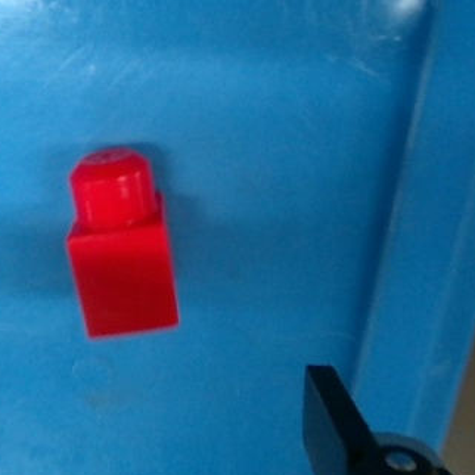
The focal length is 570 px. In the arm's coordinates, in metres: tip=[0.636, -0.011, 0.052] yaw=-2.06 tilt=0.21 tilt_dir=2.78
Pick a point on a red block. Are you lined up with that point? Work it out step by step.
Red block: at (121, 273)
Going straight down, the gripper lands at: (138, 339)
Gap right in the image ≈ -0.004 m
Gap up in the image ≈ 0.025 m
Image right, in the arm's axes = (cos(yaw), sin(yaw)) = (cos(-2.06), sin(-2.06)) = (-0.470, -0.883)
Image up, in the arm's axes = (-sin(yaw), cos(yaw)) = (0.883, -0.470)
Move = gap right · image right + gap up · image up = -0.004 · (-0.470, -0.883) + 0.025 · (0.883, -0.470) = (0.024, -0.008) m
New position = tip + move = (0.636, -0.011) + (0.024, -0.008) = (0.660, -0.019) m
Length of the move = √(0.024² + (-0.008)²) = 0.025 m
Lined up (within 0.02 m)? 0.025 ≥ 0.02, so no
